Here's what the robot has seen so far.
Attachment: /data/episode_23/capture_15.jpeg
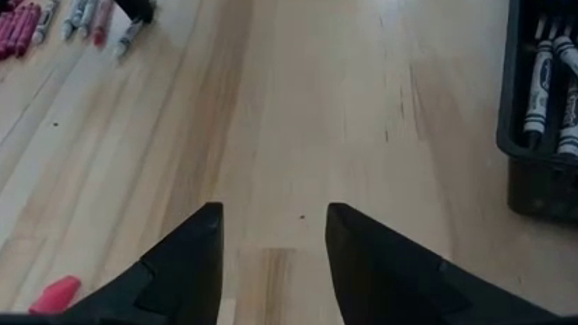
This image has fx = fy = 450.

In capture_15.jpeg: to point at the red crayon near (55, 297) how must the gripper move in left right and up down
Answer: 9.8 cm left / 8.4 cm down.
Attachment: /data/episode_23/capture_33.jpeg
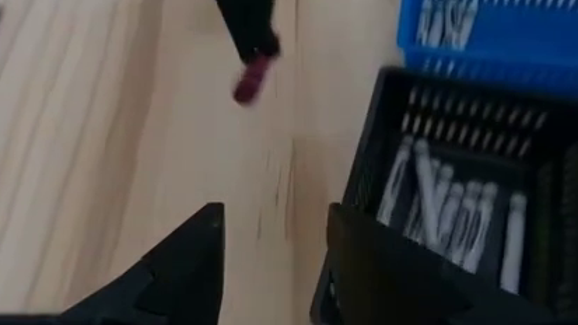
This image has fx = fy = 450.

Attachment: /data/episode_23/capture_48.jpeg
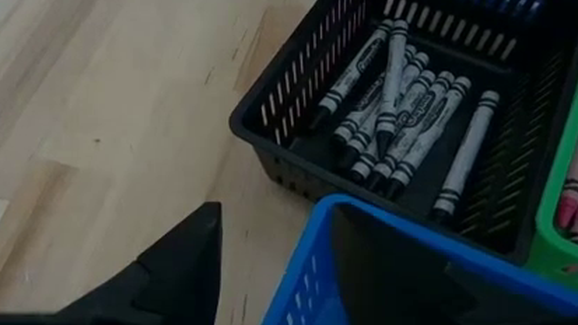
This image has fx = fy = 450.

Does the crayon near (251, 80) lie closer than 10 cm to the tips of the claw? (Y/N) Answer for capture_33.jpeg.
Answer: Y.
